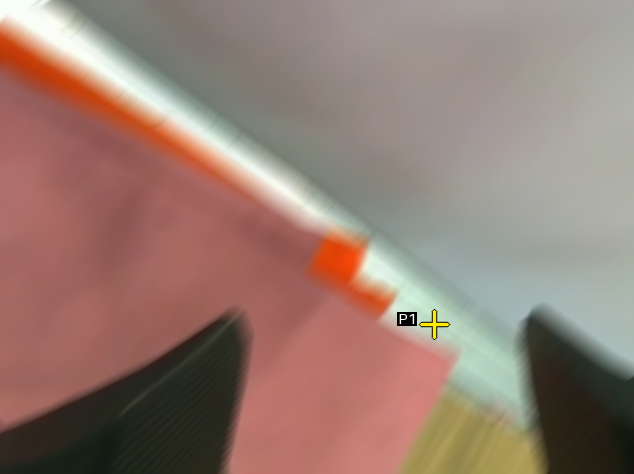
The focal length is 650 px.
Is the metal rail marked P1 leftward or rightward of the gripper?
right

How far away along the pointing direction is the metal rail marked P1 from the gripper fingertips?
7.7 cm

